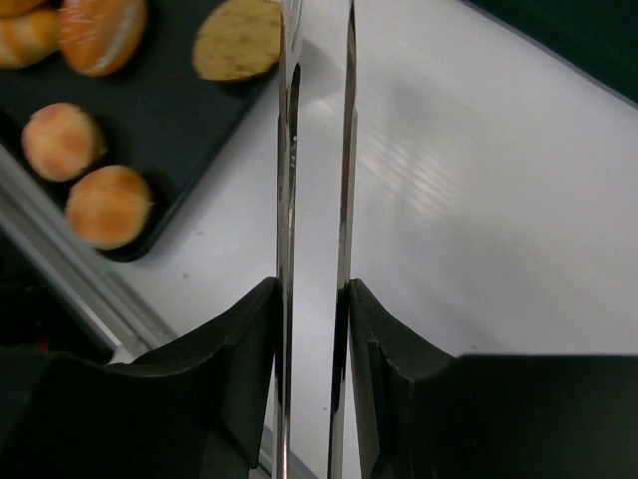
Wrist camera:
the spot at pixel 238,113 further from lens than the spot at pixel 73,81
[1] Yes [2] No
[2] No
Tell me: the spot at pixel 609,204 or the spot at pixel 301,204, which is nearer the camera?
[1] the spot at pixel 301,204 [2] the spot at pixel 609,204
[2] the spot at pixel 609,204
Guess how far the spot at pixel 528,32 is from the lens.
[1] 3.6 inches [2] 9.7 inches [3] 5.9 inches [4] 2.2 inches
[2] 9.7 inches
